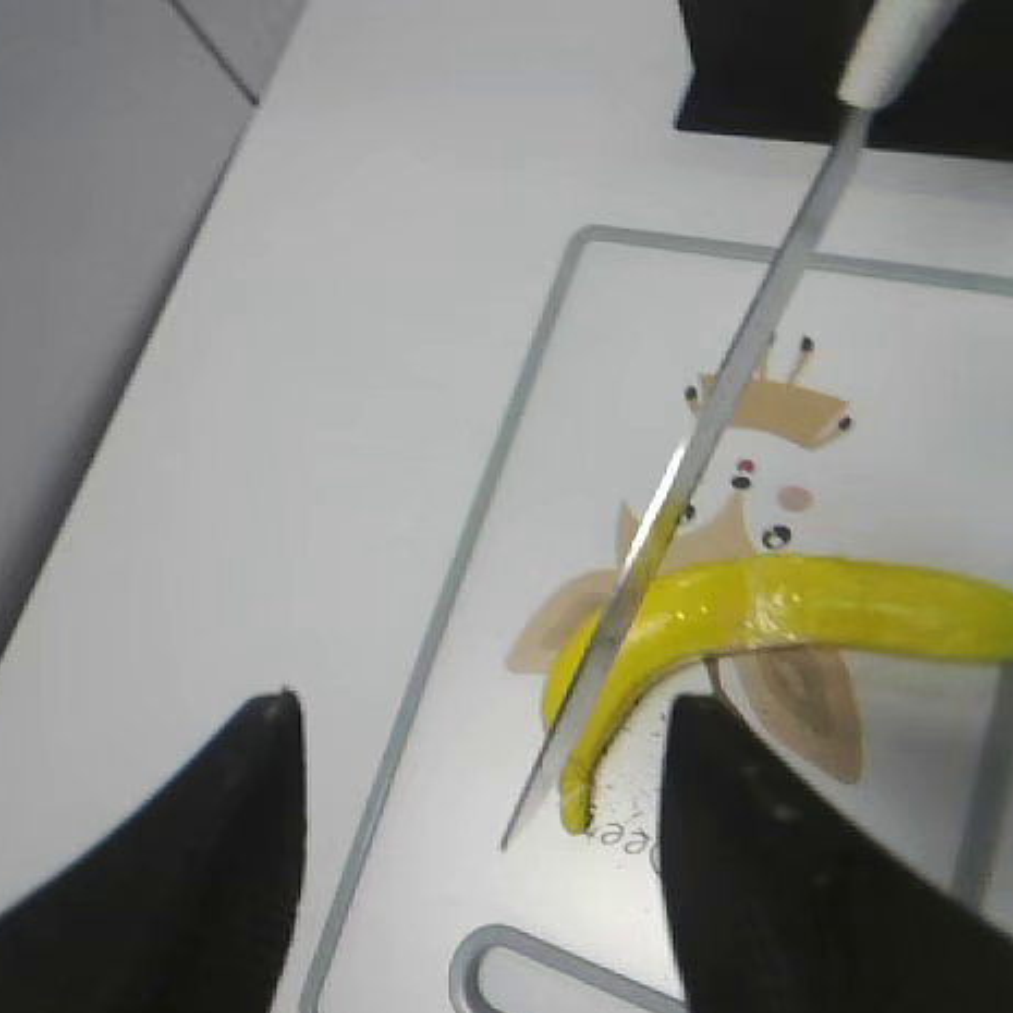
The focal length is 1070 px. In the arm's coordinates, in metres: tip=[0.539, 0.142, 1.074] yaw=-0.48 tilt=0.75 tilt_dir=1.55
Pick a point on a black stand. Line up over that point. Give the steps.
Black stand: pixel (981, 99)
Going straight down, the gripper lands at: (780, 812)
Error right in the picture ≈ 0.095 m
Error up in the picture ≈ 0.262 m
Picture right, in the arm's axes = (cos(yaw), sin(yaw)) = (cos(-0.48), sin(-0.48)) = (0.887, -0.462)
Picture up, in the arm's axes = (-sin(yaw), cos(yaw)) = (0.462, 0.887)
Move = error right × picture right + error up × picture up = 0.095 × (0.887, -0.462) + 0.262 × (0.462, 0.887) = (0.205, 0.189) m
Goal = tip + move = (0.539, 0.142) + (0.205, 0.189) = (0.744, 0.331) m
Distance to move = √(0.205² + 0.189²) = 0.279 m
Lined up before moving (within 0.02 m)? 0.279 ≥ 0.02, so no
